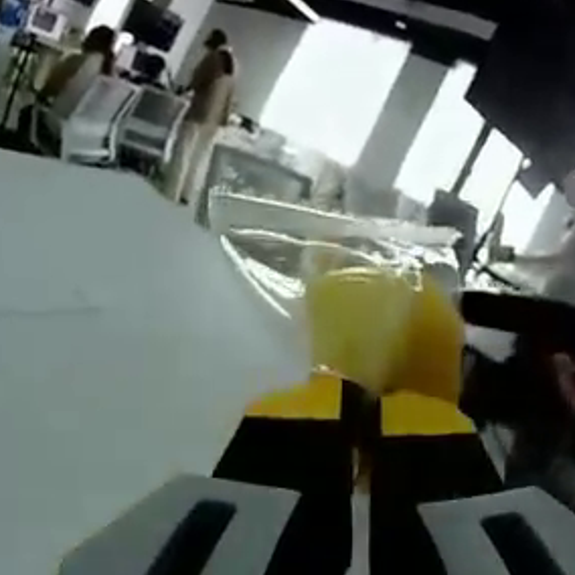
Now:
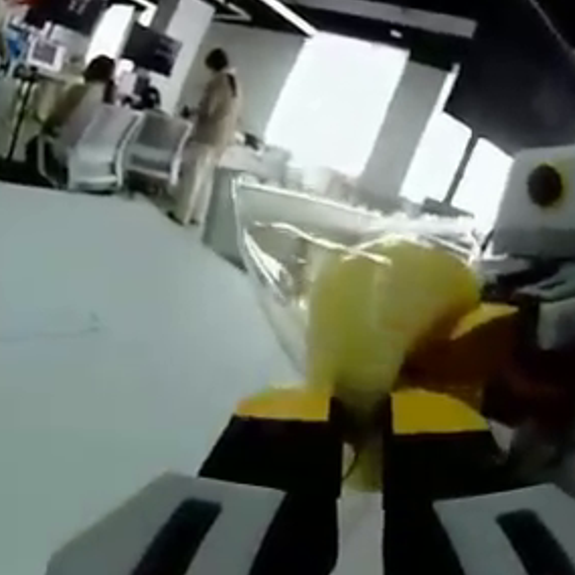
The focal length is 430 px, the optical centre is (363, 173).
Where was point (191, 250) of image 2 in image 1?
[184, 229]
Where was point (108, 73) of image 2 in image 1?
[107, 45]
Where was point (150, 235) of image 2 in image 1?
[143, 212]
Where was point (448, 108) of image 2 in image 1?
[467, 103]
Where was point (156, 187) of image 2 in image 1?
[149, 163]
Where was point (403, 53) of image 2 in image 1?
[406, 45]
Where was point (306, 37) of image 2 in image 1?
[309, 23]
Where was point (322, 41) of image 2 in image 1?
[325, 28]
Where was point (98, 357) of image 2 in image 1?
[84, 340]
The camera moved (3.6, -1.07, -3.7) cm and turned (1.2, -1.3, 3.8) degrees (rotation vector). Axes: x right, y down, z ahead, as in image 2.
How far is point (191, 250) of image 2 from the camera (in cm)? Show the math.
Match in image 1: (184, 229)
Lens distortion: too large to triangulate
Depth by eye ≈ 99.7 cm
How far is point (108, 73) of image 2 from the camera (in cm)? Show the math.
Match in image 1: (107, 45)
Lens distortion: too large to triangulate
Depth by eye ≈ 217.1 cm
